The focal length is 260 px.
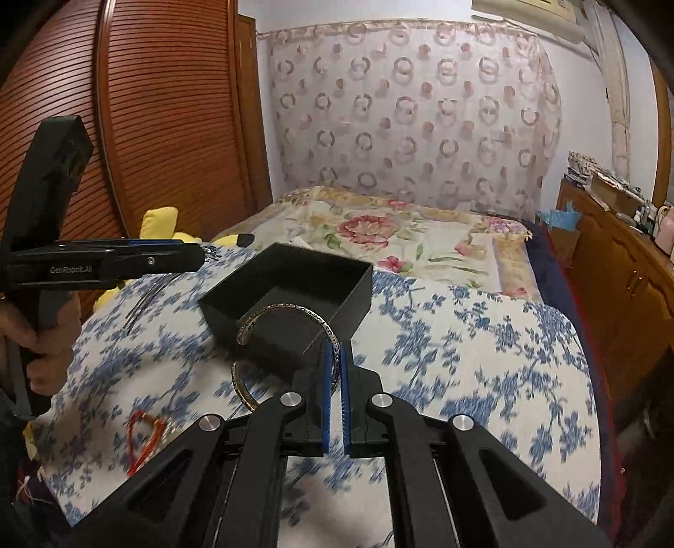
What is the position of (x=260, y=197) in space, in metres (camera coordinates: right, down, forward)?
(-0.482, -0.558, 1.562)

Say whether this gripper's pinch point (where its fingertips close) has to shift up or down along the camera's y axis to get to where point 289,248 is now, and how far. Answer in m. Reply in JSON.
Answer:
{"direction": "up", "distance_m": 0.079}

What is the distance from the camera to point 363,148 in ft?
6.056

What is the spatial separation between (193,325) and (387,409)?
280 millimetres

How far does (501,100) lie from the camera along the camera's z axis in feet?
3.952

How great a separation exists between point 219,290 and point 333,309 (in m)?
0.127

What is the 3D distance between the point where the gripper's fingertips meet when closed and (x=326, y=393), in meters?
0.044

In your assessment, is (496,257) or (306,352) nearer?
(306,352)

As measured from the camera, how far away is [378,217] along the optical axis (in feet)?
3.933

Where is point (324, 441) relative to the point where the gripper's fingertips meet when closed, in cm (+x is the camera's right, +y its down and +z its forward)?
(-0.4, 1.0, -6.3)

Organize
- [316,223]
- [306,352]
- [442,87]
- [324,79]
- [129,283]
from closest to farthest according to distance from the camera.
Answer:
[306,352] → [129,283] → [316,223] → [442,87] → [324,79]

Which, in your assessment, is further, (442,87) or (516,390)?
(442,87)

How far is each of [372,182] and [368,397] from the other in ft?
6.962

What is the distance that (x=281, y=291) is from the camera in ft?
1.052

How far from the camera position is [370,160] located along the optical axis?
1888mm

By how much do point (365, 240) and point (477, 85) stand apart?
1536 mm

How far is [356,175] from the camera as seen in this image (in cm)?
200.1

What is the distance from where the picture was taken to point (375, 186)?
200.1 centimetres

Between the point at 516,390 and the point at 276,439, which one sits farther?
the point at 516,390

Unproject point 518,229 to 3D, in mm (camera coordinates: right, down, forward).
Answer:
(900, -268, 1024)

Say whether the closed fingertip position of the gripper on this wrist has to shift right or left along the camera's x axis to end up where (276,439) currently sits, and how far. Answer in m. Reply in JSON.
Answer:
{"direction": "left", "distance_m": 0.017}

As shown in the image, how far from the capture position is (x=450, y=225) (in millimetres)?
1104

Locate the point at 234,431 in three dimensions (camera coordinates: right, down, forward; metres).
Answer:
(-0.032, 0.046, 0.068)

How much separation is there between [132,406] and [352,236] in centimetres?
96.6

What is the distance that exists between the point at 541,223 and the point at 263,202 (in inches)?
74.94

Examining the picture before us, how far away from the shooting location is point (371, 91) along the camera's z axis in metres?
1.547

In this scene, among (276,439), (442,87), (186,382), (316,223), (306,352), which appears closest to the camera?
(276,439)
